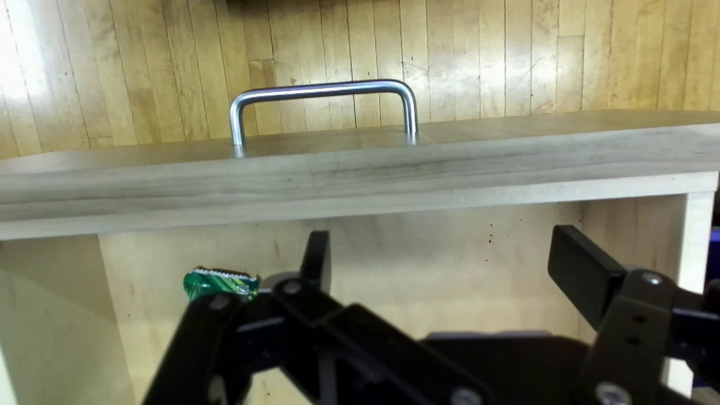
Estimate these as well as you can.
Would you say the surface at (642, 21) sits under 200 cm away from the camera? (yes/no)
Yes
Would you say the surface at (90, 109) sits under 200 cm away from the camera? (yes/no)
Yes
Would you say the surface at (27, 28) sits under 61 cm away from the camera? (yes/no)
No
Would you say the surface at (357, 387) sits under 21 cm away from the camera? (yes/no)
Yes
